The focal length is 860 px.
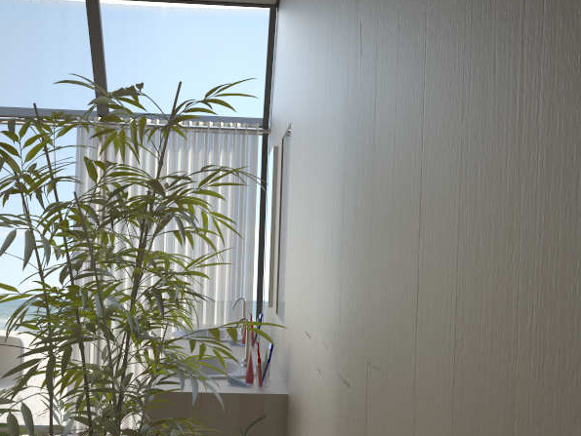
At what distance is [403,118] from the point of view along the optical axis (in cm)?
119

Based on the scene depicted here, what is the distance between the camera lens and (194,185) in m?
5.69

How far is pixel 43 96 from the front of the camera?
51.8 ft

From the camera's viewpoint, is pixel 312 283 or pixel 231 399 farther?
pixel 231 399

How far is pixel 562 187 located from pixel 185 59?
52.1 feet

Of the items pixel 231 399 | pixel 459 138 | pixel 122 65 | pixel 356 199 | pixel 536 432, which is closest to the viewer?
pixel 536 432

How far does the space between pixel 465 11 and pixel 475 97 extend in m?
0.11

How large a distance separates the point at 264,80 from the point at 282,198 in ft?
39.8

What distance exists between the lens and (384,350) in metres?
1.27

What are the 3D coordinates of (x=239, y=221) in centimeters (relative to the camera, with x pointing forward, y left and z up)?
(575, 34, -3)

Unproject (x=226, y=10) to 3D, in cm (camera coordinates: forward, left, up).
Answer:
(1606, 119, 386)

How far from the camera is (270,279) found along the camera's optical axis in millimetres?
4639

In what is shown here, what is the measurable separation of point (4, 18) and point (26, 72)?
1044mm

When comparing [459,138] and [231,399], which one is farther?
[231,399]

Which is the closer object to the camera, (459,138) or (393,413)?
(459,138)

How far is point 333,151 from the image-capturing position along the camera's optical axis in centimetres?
202

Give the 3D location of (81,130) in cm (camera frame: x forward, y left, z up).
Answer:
(568, 137, 58)

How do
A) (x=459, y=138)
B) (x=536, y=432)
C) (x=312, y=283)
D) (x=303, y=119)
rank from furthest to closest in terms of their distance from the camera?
1. (x=303, y=119)
2. (x=312, y=283)
3. (x=459, y=138)
4. (x=536, y=432)

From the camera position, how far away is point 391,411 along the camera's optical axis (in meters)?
1.20

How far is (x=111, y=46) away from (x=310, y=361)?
1444 centimetres

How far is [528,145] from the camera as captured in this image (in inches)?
26.7

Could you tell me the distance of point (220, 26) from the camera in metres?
16.1

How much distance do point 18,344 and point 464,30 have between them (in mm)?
4961
